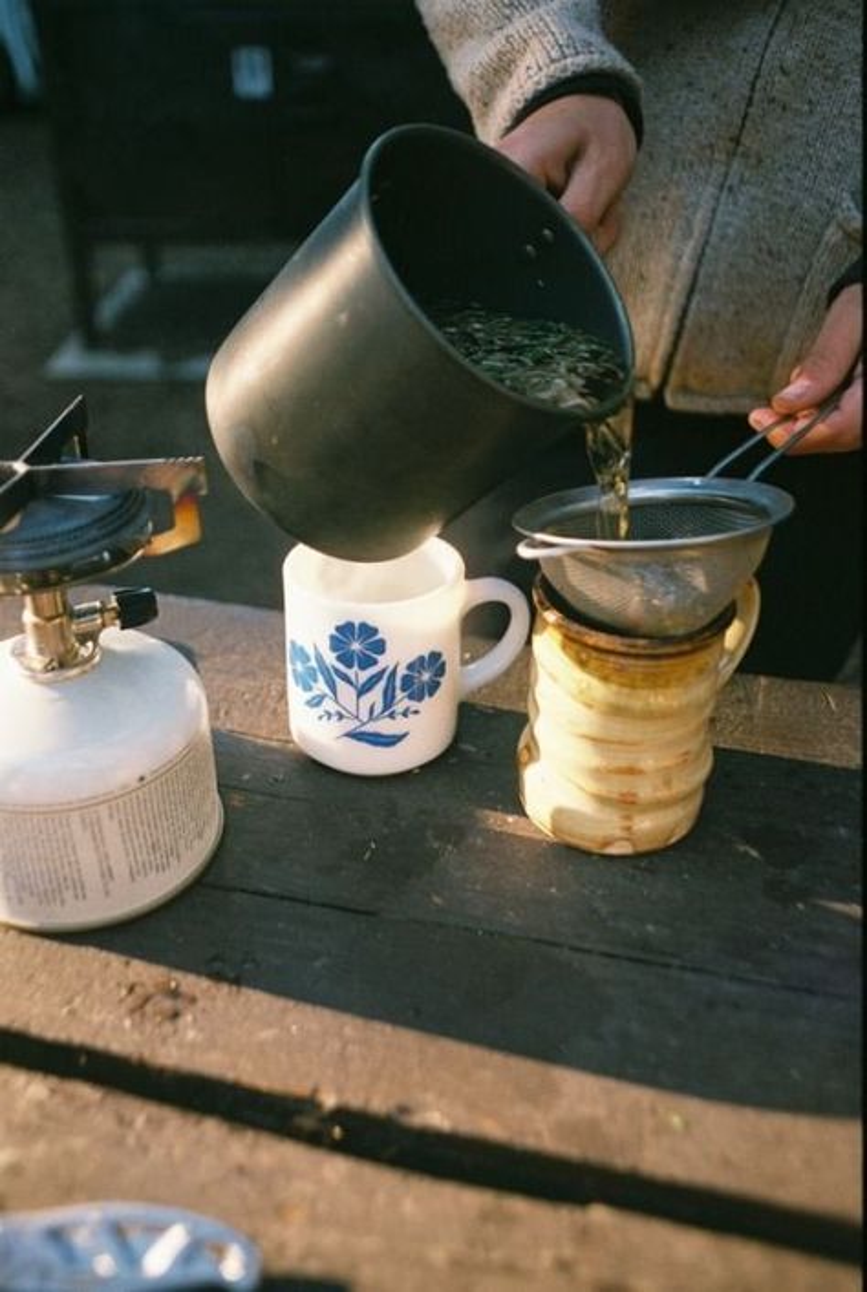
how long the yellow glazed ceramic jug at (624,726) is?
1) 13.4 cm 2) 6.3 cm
1) 13.4 cm
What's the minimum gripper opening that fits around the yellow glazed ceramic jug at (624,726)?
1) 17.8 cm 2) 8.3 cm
2) 8.3 cm
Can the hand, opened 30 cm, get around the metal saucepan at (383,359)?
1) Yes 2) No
1) Yes
